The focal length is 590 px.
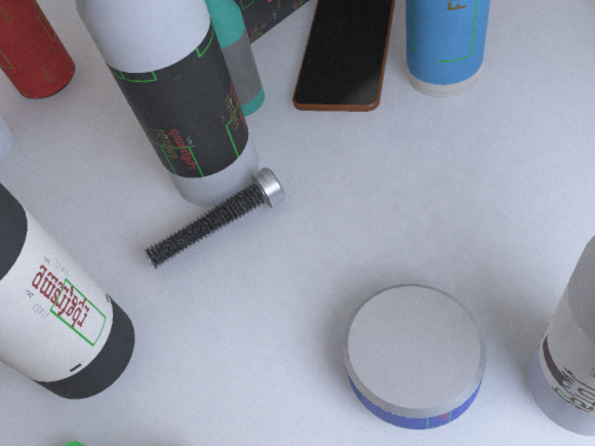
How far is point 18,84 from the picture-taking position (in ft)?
1.89

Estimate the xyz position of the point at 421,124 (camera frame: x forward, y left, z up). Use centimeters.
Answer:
(49.5, -10.3, 8.2)

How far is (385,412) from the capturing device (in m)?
0.35

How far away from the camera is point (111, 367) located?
401mm

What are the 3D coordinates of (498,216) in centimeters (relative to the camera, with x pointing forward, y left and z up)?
(43.6, -14.6, 0.5)

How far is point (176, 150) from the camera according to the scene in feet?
1.39

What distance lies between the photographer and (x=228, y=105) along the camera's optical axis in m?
0.42

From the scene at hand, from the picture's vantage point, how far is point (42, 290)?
318 millimetres

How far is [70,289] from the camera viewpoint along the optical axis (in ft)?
1.12

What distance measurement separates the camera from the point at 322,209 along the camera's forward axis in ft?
1.52

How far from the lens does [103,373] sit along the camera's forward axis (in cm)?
39.7

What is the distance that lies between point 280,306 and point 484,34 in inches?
10.54

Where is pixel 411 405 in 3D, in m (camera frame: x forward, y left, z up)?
(0.339, -0.065, -0.104)
